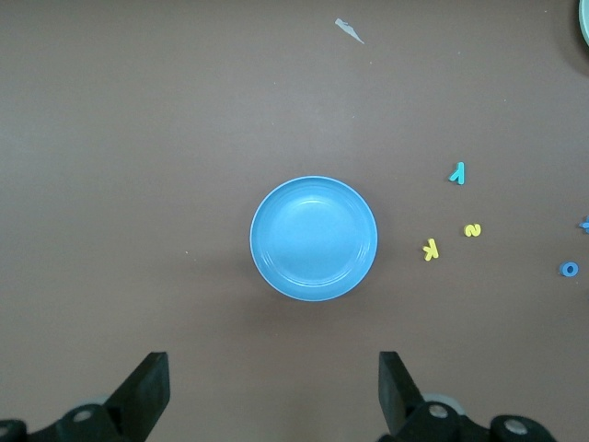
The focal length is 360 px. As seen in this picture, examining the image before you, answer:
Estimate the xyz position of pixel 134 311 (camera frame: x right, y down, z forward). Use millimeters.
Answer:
(-274, 146, 597)

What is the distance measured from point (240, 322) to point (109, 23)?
1.677ft

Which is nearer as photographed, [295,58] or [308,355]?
[295,58]

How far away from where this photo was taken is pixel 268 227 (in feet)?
1.85

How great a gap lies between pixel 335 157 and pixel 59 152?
17.32 inches

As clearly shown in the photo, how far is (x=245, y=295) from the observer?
591mm

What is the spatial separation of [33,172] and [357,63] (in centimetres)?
54.2

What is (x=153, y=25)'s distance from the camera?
538 mm

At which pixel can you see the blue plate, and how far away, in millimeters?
[313, 238], 571 millimeters

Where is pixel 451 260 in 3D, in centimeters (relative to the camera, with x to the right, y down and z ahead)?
(25.1, 5.7, 57.9)

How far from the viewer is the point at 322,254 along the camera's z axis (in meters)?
0.57

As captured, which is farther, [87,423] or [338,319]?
[338,319]

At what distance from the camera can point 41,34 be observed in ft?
1.78

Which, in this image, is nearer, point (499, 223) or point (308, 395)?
point (499, 223)

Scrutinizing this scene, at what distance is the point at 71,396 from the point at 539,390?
81.1 centimetres

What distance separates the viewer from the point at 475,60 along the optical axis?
0.54 meters

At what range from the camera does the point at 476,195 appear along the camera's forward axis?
0.56 metres

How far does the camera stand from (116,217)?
1.894ft
